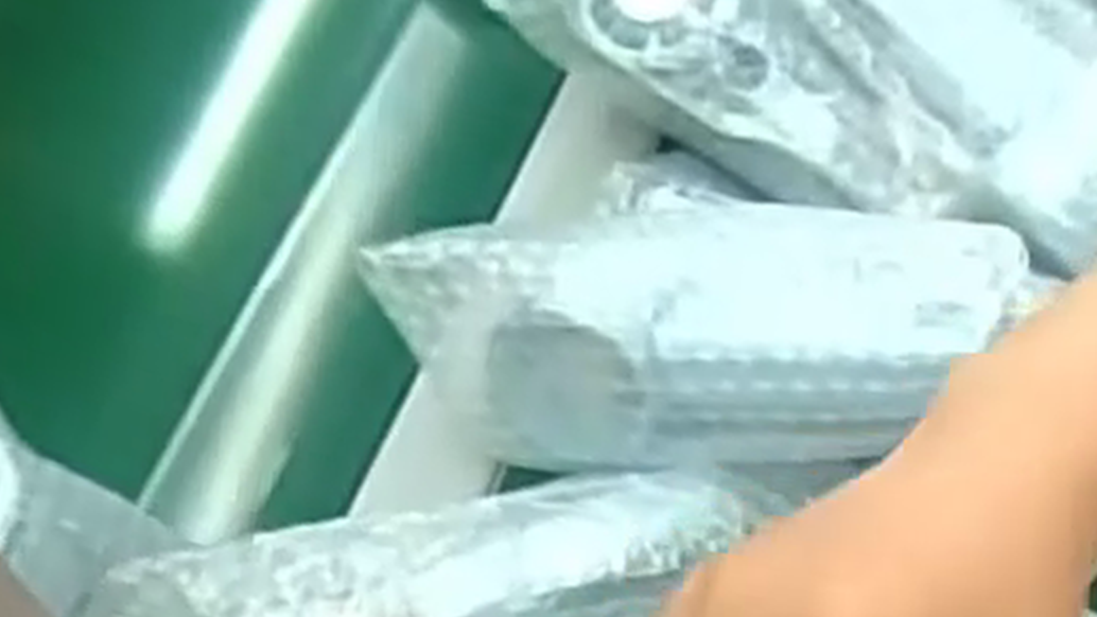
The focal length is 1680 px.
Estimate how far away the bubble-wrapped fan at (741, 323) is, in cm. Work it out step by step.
Endpoints: (370, 293), (1041, 280)
Actual size ~ 19.6 cm
Size in the image = sqrt((1041 - 370)**2 + (293 - 280)**2) = 671 px
Distance = focal length * actual size / size in the image = 1680 * 19.6 / 671 = 49.1 cm
